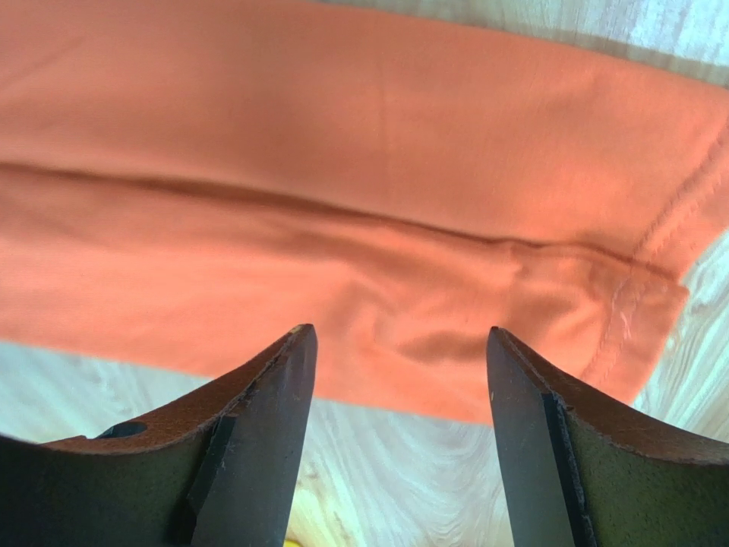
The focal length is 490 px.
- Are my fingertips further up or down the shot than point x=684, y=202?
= down
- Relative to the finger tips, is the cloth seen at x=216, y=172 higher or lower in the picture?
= higher
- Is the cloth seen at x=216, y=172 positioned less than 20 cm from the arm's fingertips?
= yes
